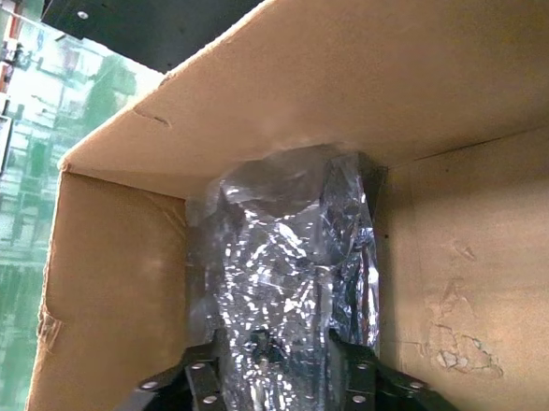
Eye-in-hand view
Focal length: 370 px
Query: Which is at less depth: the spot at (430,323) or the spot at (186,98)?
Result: the spot at (186,98)
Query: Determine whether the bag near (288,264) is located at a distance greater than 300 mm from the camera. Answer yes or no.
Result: no
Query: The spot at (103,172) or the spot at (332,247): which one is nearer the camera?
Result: the spot at (332,247)
